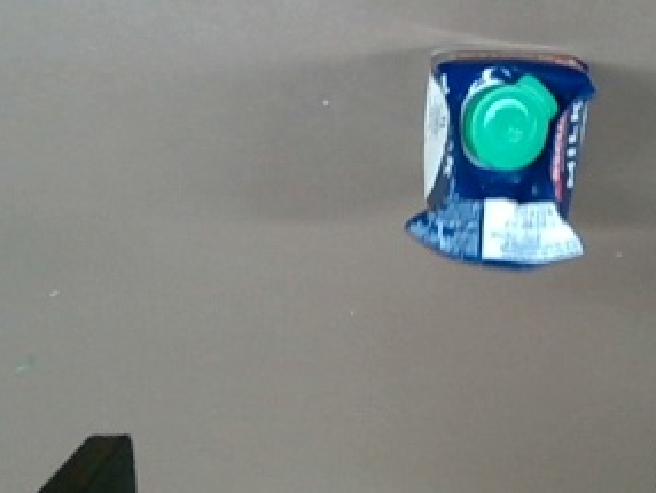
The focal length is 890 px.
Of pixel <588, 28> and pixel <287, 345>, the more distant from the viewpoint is pixel <287, 345>.
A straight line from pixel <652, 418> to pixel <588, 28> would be 9.6 inches long.
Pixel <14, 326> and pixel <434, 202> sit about 13.9 inches from each other.
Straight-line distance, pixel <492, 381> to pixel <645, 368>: 3.7 inches.
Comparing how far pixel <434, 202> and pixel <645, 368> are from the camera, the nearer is pixel <434, 202>.
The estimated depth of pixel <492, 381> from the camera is 21.8 inches.
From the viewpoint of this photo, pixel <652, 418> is 21.3 inches away.
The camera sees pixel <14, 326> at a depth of 23.4 inches.
